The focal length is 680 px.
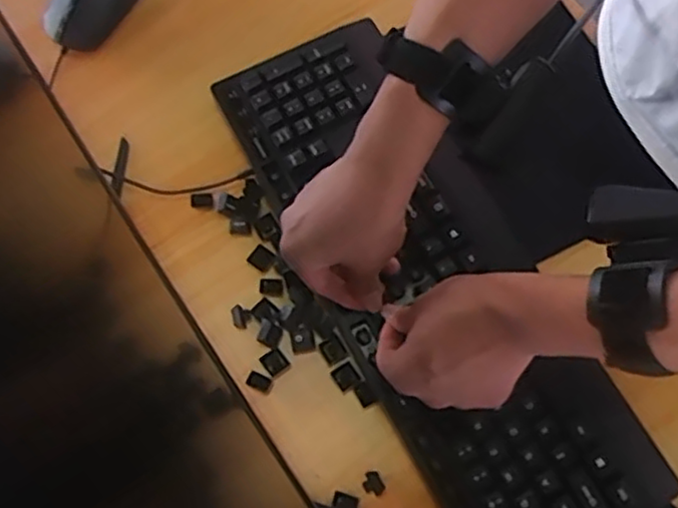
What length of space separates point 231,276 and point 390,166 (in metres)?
0.19

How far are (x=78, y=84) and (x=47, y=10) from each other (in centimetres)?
7.2

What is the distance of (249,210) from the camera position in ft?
1.79

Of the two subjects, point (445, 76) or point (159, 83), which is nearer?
point (445, 76)

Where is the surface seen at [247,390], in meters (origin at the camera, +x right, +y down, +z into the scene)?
(-0.068, 0.101, 0.503)

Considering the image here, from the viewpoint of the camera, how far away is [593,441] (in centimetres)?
46.7

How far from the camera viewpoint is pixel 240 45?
1.994 ft

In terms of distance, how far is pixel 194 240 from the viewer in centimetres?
54.5

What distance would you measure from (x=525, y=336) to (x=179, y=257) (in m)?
0.29

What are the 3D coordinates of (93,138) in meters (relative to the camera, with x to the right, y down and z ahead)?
(-0.209, -0.098, 0.579)

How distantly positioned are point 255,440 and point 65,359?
0.15m

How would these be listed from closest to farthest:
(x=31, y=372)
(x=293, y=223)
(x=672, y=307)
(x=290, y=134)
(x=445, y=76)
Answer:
(x=672, y=307) < (x=445, y=76) < (x=293, y=223) < (x=31, y=372) < (x=290, y=134)

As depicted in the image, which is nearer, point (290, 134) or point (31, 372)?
point (31, 372)

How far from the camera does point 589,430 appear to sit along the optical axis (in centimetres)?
46.9

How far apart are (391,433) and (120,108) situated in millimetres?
352

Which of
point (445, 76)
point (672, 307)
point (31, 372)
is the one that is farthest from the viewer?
point (31, 372)

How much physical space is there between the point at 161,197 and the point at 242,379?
0.537 ft

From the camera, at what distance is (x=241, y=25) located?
61.5cm

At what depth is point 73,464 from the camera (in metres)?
0.49

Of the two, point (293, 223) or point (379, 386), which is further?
point (379, 386)

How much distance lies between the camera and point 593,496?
45.6cm

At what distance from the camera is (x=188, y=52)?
0.60 metres

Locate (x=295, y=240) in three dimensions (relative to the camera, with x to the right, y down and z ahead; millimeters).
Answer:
(-28, -8, 440)
